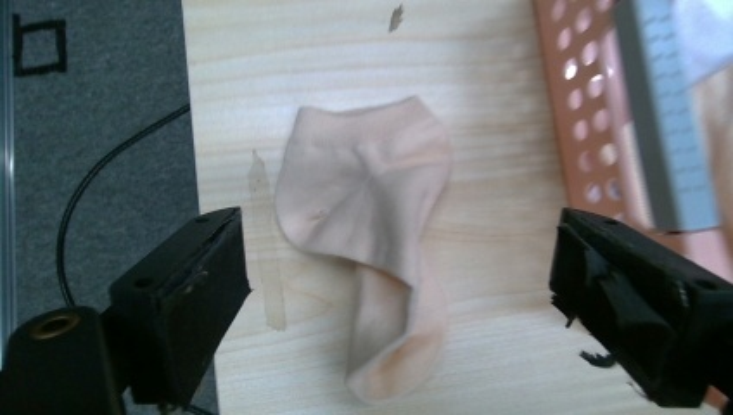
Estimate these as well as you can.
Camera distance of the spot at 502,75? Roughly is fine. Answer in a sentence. From where the picture was taken, the spot at 502,75 is about 20 cm away.
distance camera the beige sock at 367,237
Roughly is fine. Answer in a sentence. Relative to the camera, the beige sock at 367,237 sits at a depth of 18 cm.
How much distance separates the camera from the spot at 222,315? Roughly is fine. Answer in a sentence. Looking through the camera, the spot at 222,315 is about 8 cm away.
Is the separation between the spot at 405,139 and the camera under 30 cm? yep
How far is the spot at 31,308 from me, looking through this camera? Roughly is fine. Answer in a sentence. From the lens, the spot at 31,308 is about 78 cm away.
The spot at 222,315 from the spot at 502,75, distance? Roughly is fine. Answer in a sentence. From the spot at 222,315 to the spot at 502,75 it is 18 cm.
